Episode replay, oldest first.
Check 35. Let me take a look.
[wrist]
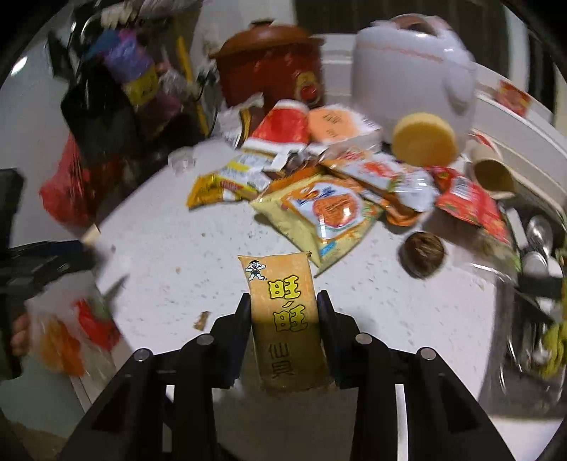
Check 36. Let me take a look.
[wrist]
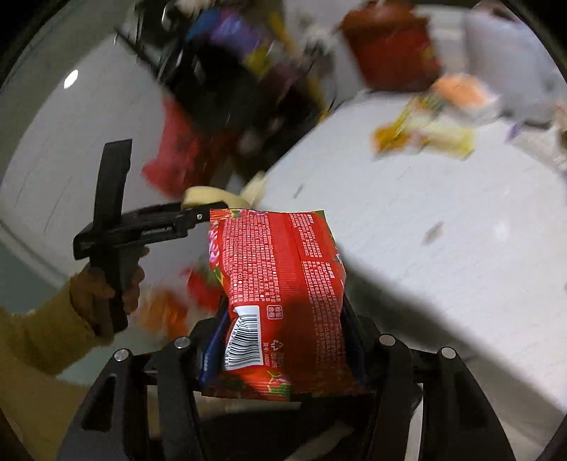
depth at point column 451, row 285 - 14.4 centimeters
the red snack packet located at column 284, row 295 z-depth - 10.0 centimeters
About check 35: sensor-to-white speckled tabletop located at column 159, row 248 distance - 21.5 centimeters
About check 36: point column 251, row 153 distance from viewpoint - 81.2 centimeters
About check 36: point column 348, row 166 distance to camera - 28.3 centimeters
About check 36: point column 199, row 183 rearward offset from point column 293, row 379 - 95.4 centimeters
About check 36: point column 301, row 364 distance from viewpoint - 8.0 centimeters
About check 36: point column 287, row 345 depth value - 8.4 centimeters
